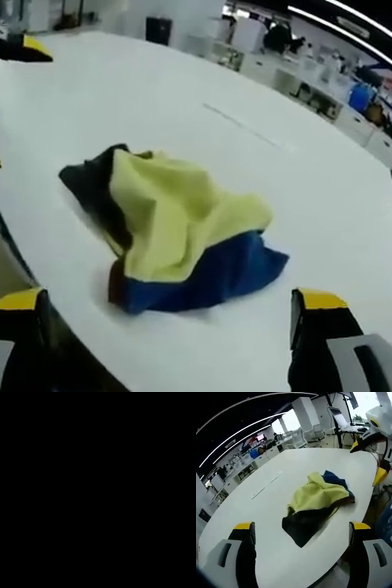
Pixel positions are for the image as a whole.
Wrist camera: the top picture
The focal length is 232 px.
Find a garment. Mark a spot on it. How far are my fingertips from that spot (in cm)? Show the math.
Where the fingertips would meet: pixel (189, 285), depth ≈ 12.8 cm
Garment: pixel (173, 229), depth ≈ 24.1 cm
Forward = object depth - fingertip depth = 24.1 - 12.8 = 11.3 cm
Right of the fingertips ≈ -0.8 cm
Down from the fingertips ≈ -1.5 cm
Straight-line distance = sqrt(forward^2 + right^2 + down^2) = sqrt(11.3^2 + (-0.8)^2 + (-1.5)^2) = 11.4 cm
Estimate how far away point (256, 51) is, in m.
2.200
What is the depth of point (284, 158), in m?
0.509
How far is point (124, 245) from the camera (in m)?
0.264
